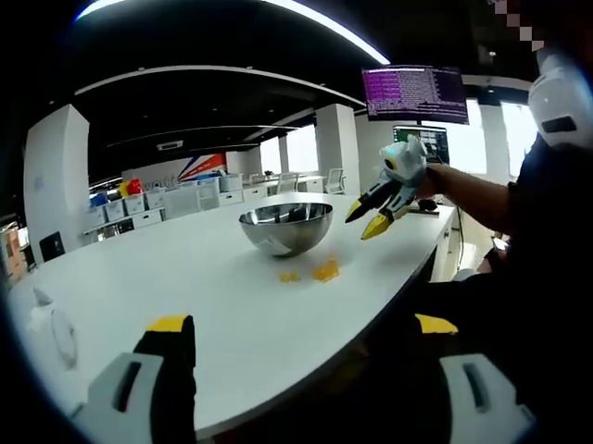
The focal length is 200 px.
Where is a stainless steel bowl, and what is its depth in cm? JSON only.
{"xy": [285, 227], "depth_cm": 32.3}
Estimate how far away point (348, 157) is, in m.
4.600
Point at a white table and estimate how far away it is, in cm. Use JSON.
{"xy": [157, 277], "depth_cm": 32.8}
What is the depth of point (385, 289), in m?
0.262
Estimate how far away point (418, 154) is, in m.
0.276
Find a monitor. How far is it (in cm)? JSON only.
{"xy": [414, 92], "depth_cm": 76.1}
